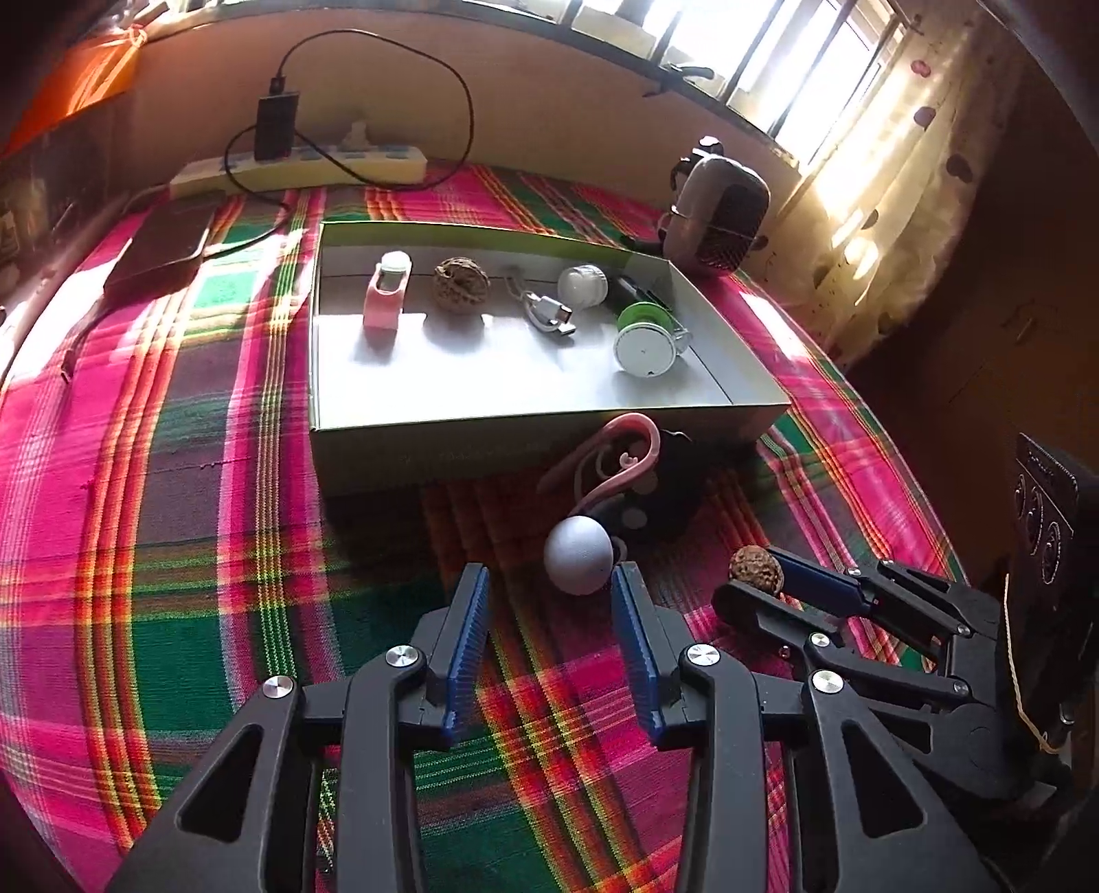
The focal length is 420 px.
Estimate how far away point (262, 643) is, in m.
0.098
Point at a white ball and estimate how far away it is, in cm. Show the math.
Pixel: (578, 553)
Edges: (578, 515), (578, 595)
Apparent span = 595 - 515 = 80 px
Actual span ≈ 2.6 cm
Depth = focal length · actual span / apparent span = 420 · 2.6 / 80 = 13.7 cm
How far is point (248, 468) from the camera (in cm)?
12.7
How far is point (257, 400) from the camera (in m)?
0.142
